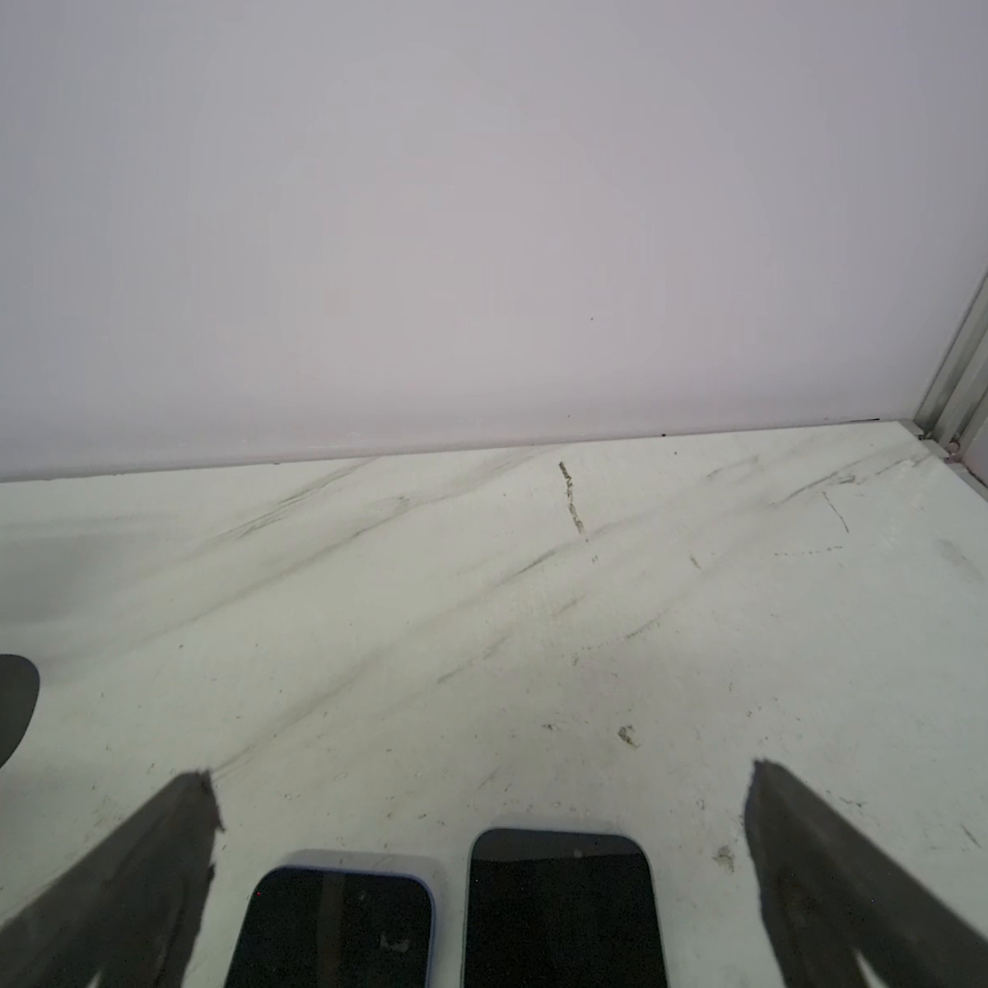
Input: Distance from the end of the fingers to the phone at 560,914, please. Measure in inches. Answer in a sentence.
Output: The distance from the fingertips to the phone at 560,914 is 6.0in.
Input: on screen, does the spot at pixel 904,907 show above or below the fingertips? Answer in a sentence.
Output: In the image, the spot at pixel 904,907 is below the fingertips.
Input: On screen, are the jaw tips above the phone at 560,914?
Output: Yes.
